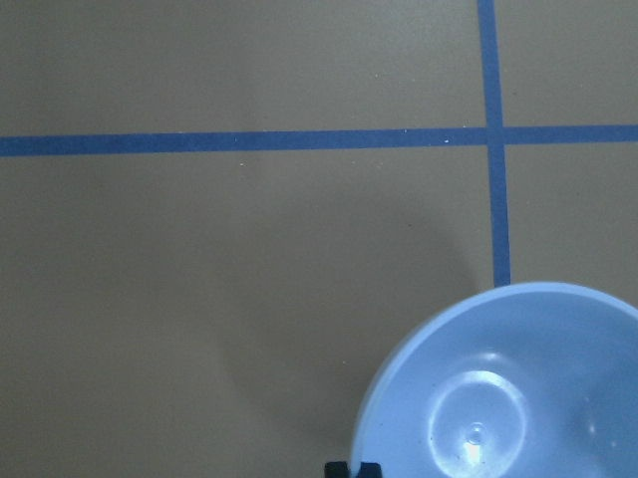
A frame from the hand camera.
1. If you measured straight from the spot at pixel [121, 28] to the spot at pixel [320, 463] with a ruler, what would you get? A rough figure will do.
25 cm
2. Does the spot at pixel [169, 287] lie beyond 40 cm of the camera?
no
3. What's the camera's distance to the spot at pixel [320, 463]? A rough figure will do.
25 cm
4. How far away does the spot at pixel [543, 152] sit from the point where this was shot? A rough figure will do.
26 cm
5. what depth is the spot at pixel [580, 220] at
A rough figure will do.
27 cm
6. what depth is the spot at pixel [152, 131] at
A rough figure will do.
24 cm
7. How far back from the lens is the spot at pixel [121, 28]? A rough figure will do.
24 cm
